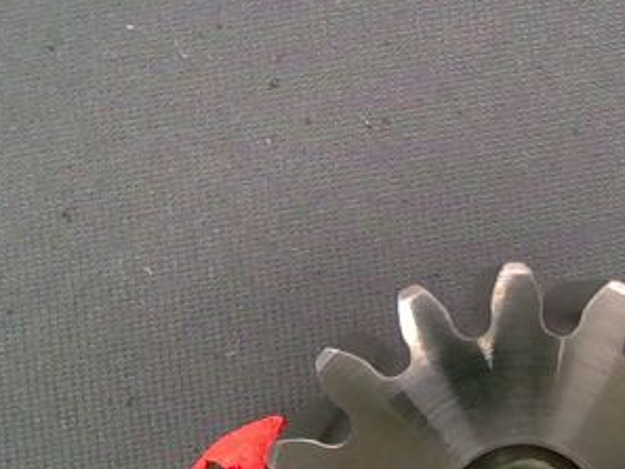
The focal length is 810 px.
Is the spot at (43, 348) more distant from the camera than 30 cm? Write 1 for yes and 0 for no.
0
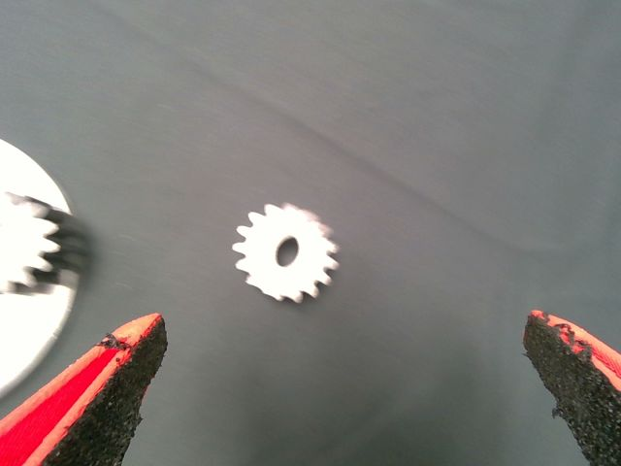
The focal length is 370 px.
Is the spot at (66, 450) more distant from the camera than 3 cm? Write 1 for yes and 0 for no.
1
